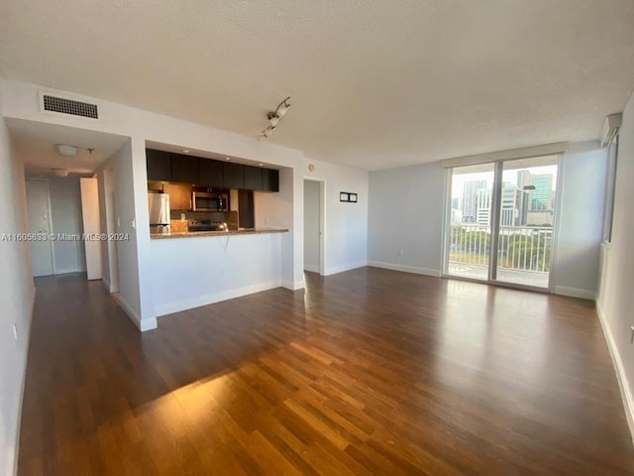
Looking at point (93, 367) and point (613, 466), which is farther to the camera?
point (93, 367)

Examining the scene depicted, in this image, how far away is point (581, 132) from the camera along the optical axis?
364cm

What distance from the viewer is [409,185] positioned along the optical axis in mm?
6105

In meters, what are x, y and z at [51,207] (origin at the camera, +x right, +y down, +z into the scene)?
(-5.78, -0.66, 5.73)

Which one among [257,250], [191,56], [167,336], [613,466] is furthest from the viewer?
[257,250]

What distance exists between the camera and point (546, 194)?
14.8 feet

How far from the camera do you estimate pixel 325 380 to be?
2119 millimetres

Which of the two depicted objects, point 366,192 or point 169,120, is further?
point 366,192

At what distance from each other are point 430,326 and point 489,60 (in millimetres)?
2654

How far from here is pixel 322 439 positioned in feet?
5.13

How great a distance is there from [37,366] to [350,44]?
3679 millimetres

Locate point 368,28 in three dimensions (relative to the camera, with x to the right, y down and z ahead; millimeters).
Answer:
(312, -1282, 1612)

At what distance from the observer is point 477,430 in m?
1.63

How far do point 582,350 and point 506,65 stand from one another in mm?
2744

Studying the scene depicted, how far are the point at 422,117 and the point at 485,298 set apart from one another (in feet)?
9.84

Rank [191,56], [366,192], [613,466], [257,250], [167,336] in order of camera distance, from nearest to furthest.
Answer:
1. [613,466]
2. [191,56]
3. [167,336]
4. [257,250]
5. [366,192]

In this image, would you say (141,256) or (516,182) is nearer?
(141,256)

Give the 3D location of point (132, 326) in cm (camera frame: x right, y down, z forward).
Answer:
(-221, 106, 315)

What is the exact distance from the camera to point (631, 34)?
5.45ft

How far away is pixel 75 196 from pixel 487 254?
8991 mm

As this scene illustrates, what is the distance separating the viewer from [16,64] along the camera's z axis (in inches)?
77.5

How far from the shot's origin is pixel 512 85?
2.32 metres

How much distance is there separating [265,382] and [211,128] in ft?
9.99
